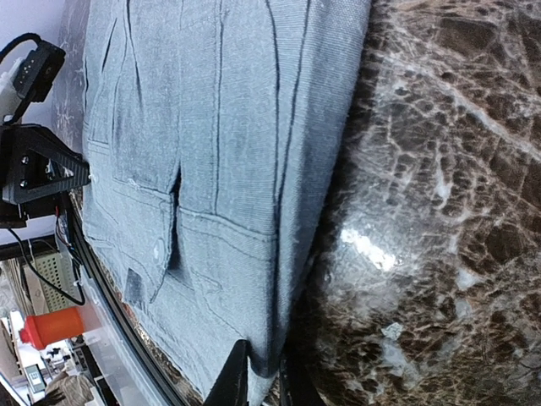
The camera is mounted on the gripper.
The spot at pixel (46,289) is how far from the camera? 64.8 centimeters
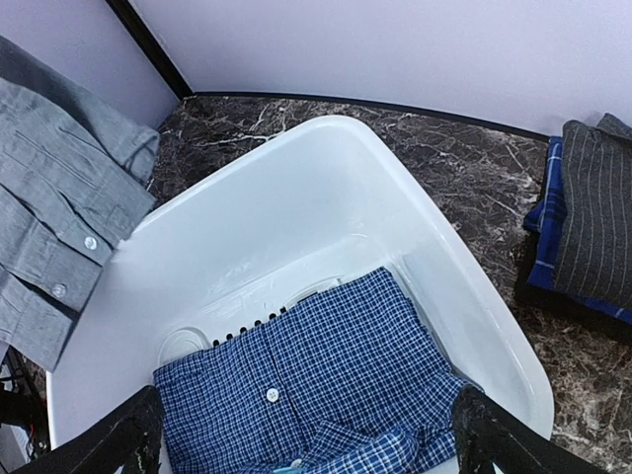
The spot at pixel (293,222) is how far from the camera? 32.7 centimeters
